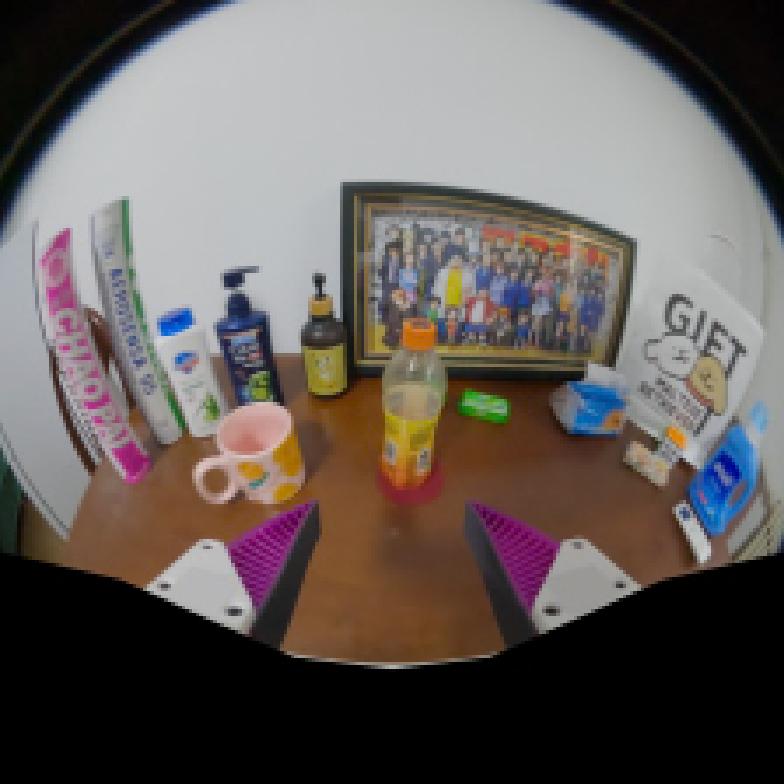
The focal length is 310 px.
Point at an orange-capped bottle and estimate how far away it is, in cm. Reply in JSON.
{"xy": [414, 411], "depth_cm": 28.6}
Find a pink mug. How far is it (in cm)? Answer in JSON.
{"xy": [257, 456], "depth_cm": 29.1}
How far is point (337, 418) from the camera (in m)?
0.489
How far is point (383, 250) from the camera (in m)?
0.481
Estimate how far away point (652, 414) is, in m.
0.448
